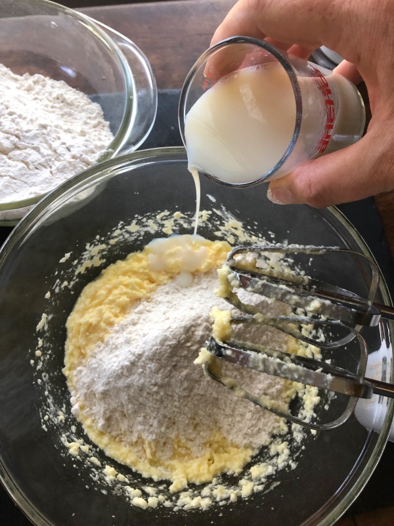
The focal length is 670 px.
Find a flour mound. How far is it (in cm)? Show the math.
Pixel: (170, 377)
Edge pixels: (87, 361), (282, 398)
Apparent size = sqrt((282 - 87)^2 + (398 - 361)^2) = 198 px
True size ≈ 10.9 cm
Depth = focal length * true size / apparent size = 670 * 10.9 / 198 = 36.9 cm
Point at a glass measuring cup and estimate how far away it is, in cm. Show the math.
Pixel: (262, 112)
Edge pixels: (178, 115), (364, 110)
Apparent size = sqrt((364 - 178)^2 + (115 - 110)^2) = 186 px
True size ≈ 8.2 cm
Depth = focal length * true size / apparent size = 670 * 8.2 / 186 = 29.5 cm
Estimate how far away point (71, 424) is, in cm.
38.5
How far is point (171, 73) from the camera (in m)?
0.467
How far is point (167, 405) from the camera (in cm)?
36.5
